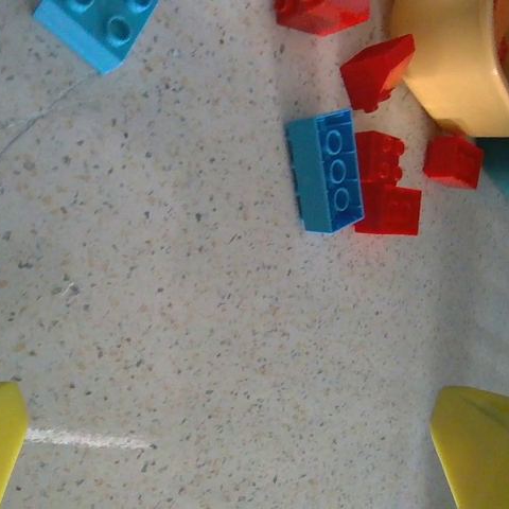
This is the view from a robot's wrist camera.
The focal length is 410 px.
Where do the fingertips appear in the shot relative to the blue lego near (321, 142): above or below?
below
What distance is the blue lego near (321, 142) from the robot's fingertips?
166 millimetres
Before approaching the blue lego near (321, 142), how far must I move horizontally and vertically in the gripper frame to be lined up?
right by 49 millimetres, then up by 26 millimetres
